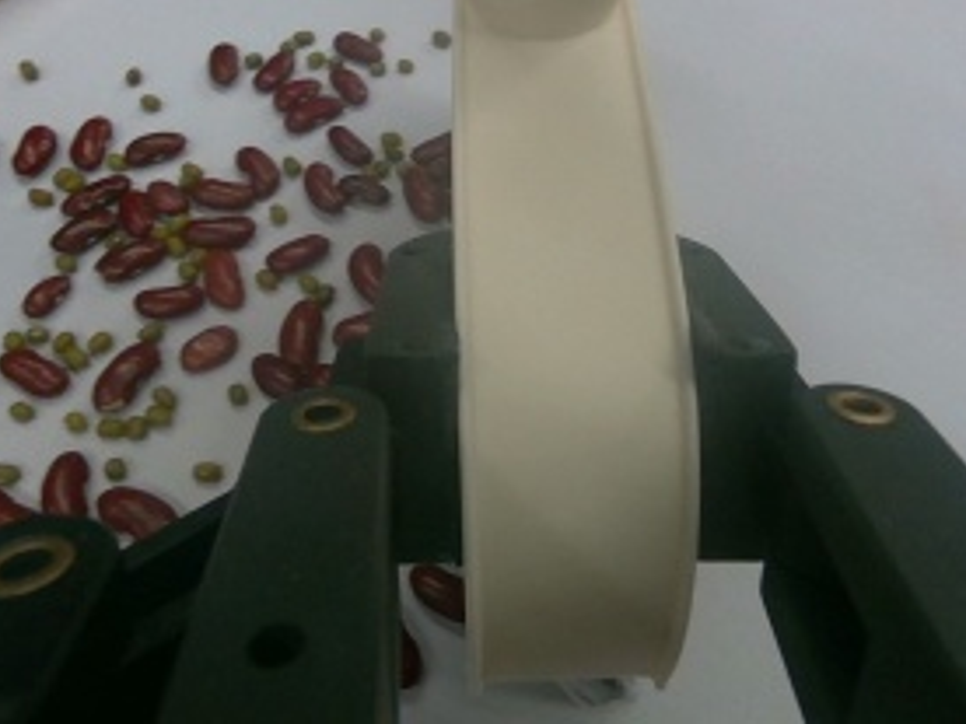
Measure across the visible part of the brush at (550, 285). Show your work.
Real span ≈ 2.5 cm
Edges: (455, 288), (679, 281)
Span in pixels = √((679 - 455)² + (288 - 281)²) = 224 px
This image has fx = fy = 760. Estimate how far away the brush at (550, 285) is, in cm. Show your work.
Distance = focal length · real span / span in pixels = 760 · 2.5 / 224 = 8.5 cm
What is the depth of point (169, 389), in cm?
15.9
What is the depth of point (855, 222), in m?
0.209
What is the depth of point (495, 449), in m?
0.078
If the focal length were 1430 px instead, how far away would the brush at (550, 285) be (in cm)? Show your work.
Distance = focal length · real span / span in pixels = 1430 · 2.5 / 224 = 16.0 cm
